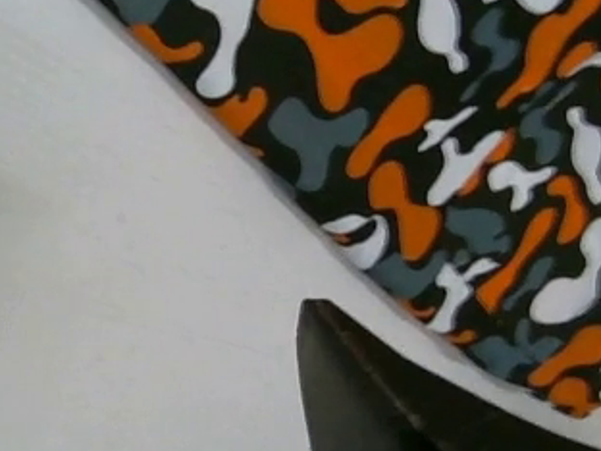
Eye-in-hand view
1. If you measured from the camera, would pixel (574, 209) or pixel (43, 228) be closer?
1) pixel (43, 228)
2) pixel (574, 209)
1
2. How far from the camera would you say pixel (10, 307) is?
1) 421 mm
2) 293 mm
2
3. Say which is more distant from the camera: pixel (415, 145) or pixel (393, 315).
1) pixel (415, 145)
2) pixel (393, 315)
2
